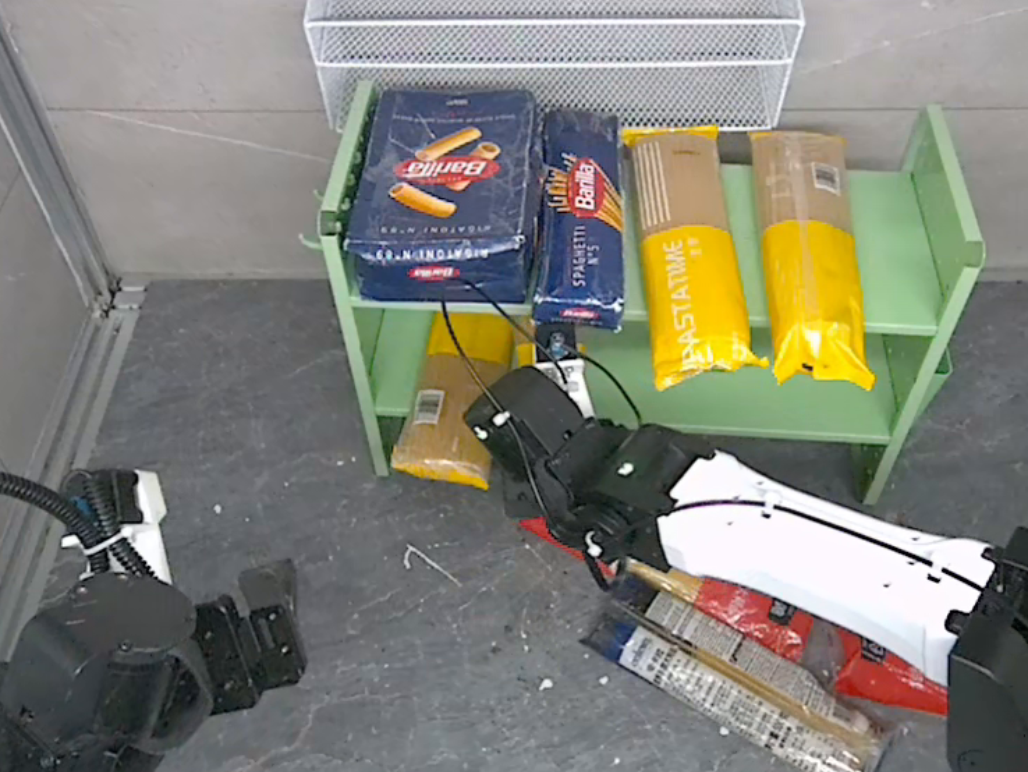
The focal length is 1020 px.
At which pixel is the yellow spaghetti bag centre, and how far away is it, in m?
(816, 297), 0.800 m
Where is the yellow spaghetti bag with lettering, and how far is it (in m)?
(699, 317), 0.787 m
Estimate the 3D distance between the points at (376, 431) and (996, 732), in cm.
62.7
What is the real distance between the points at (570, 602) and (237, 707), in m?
0.459
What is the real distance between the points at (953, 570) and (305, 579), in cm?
64.1
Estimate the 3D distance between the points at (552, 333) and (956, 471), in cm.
53.4
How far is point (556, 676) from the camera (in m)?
0.920
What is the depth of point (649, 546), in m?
0.621
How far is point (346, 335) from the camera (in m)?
0.869
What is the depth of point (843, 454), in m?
1.054
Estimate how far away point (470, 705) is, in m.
0.901
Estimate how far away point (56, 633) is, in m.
0.421
